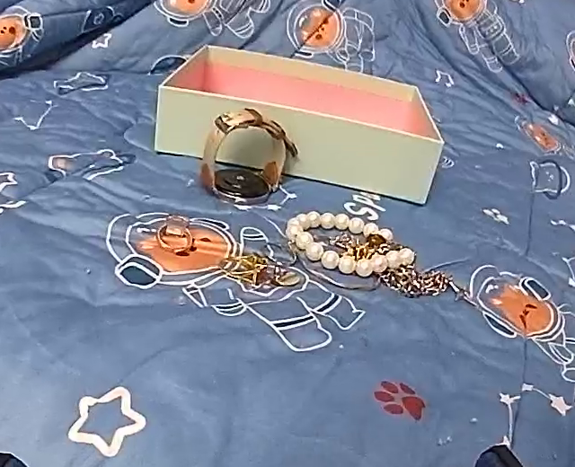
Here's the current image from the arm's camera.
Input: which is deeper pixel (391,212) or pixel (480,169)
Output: Pixel (480,169)
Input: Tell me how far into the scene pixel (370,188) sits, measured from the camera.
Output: 388 millimeters
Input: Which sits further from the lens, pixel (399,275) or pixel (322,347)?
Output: Pixel (399,275)
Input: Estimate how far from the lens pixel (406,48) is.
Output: 622 millimeters
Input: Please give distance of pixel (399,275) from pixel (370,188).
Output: 101 millimeters
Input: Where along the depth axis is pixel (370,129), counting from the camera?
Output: 366 millimeters
